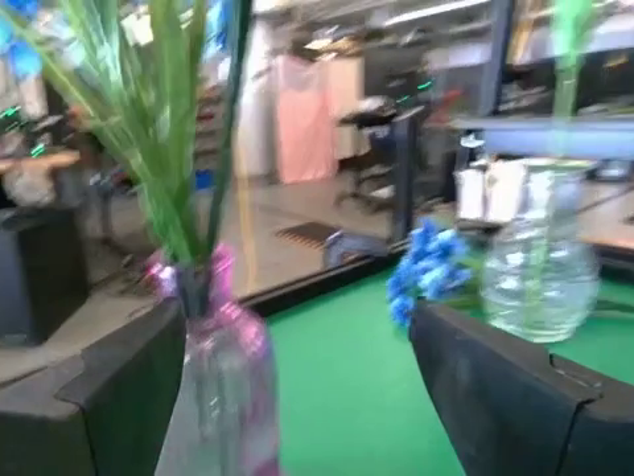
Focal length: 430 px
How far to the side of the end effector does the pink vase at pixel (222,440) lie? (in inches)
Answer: left: 1 in
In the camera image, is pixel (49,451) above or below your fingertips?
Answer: below
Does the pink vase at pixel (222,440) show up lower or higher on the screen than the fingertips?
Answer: lower
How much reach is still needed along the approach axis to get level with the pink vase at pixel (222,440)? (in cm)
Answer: 3 cm
